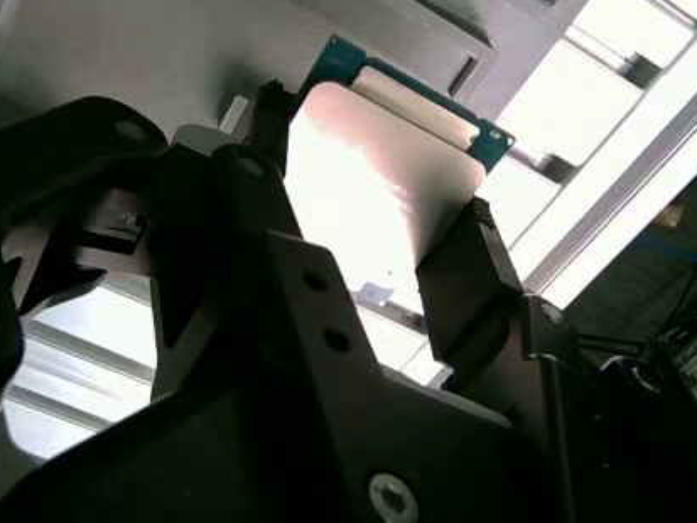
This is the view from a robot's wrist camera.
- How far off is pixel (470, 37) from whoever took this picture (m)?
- 0.181m
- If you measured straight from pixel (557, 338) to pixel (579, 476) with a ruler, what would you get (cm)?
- 4.0cm
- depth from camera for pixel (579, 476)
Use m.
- 0.084m
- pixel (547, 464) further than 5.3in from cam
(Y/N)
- N
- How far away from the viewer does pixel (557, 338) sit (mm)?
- 120mm
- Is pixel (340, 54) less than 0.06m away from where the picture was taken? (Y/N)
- N
